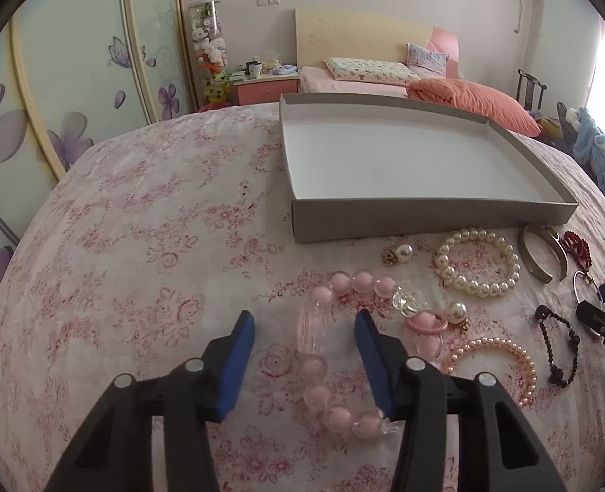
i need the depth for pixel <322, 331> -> 12.2 centimetres
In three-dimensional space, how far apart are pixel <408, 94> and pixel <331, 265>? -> 161.8 centimetres
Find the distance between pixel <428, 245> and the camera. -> 15.8 centimetres
